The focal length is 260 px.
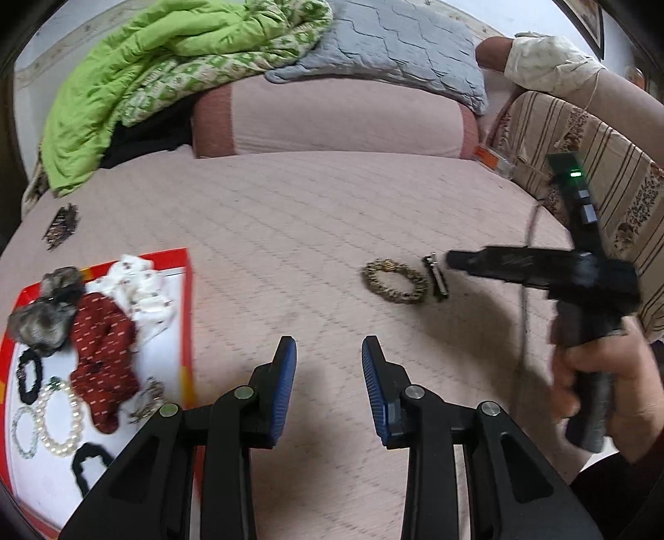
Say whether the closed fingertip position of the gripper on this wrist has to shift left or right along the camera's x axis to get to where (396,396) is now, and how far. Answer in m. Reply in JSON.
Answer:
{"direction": "right", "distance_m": 0.022}

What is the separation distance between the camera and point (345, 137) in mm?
539

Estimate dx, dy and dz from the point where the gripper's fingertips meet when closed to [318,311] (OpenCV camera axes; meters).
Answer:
(-0.010, -0.006, 0.087)

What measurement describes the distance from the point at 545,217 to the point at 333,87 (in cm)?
60.0

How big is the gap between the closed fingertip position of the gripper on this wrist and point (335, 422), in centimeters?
6.4

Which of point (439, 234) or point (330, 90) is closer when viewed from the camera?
point (439, 234)

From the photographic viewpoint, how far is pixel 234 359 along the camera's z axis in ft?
0.575

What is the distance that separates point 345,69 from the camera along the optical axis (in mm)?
447

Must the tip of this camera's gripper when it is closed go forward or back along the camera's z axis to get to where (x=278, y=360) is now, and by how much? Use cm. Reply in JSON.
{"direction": "back", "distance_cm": 3.0}

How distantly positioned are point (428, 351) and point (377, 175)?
347mm

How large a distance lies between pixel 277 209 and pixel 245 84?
0.378 meters

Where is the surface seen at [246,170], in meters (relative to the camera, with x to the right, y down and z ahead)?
(-0.149, -0.193, 0.411)

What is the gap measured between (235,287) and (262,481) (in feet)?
0.542

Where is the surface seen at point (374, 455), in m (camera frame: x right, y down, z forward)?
(0.028, 0.113, 0.133)

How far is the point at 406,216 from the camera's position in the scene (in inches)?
13.53

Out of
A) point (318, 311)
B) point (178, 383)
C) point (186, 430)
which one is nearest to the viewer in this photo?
point (186, 430)

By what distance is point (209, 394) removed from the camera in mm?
151

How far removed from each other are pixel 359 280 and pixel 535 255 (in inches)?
6.36

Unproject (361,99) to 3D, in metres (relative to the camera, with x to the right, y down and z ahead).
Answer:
(0.075, -0.424, 0.497)

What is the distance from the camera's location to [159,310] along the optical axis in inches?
6.58

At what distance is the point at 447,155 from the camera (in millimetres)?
623

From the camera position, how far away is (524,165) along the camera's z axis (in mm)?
531

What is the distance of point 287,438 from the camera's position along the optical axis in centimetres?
13.8

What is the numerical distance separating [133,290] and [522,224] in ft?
1.947

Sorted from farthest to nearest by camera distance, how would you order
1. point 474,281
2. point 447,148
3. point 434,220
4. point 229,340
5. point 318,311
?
point 447,148 → point 434,220 → point 474,281 → point 318,311 → point 229,340

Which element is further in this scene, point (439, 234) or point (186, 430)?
point (439, 234)
